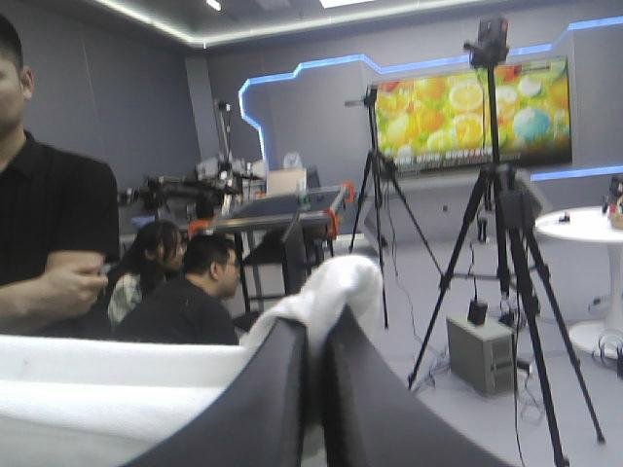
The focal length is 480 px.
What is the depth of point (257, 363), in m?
0.088
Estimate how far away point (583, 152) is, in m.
4.443
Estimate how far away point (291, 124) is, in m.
5.062
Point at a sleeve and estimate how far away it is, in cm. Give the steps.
Location: (88, 226)
Opposite edges: (85, 250), (101, 163)
Apparent span = sqrt((101 - 85)**2 + (250 - 163)**2) = 88 px
Real span ~ 19.0 cm
Depth = focal length * real span / apparent span = 480 * 19.0 / 88 = 103.6 cm
